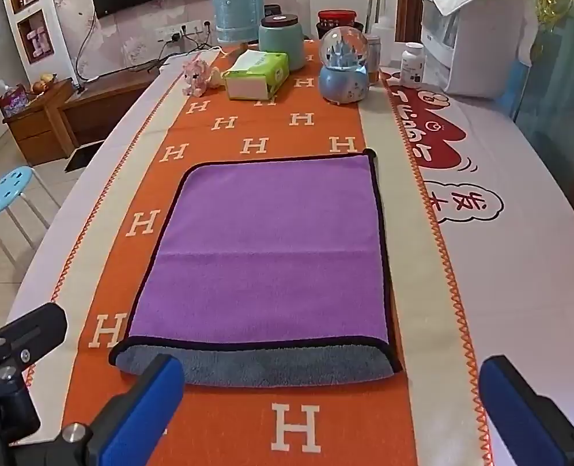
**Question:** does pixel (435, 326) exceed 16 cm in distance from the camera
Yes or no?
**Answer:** Yes.

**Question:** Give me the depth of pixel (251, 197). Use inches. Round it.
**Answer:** ~19 in.

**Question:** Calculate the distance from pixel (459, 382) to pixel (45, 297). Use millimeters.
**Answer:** ~534 mm.

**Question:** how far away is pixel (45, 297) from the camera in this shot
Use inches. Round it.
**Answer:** ~16 in.

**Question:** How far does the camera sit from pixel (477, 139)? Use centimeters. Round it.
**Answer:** ~56 cm.

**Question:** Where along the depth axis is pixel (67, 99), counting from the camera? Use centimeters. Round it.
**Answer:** ~207 cm.

